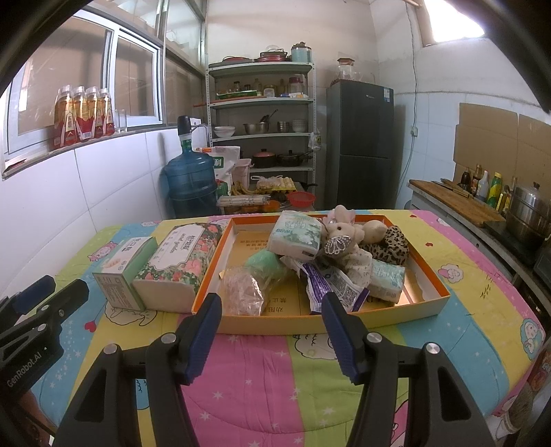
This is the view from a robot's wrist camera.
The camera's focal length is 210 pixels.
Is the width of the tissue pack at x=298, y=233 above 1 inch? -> Yes.
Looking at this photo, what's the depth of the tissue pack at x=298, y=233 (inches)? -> ~9.3 inches.
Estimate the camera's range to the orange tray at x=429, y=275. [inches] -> ~9.1 inches.
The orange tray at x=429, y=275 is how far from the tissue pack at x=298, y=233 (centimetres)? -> ~19.6 centimetres.
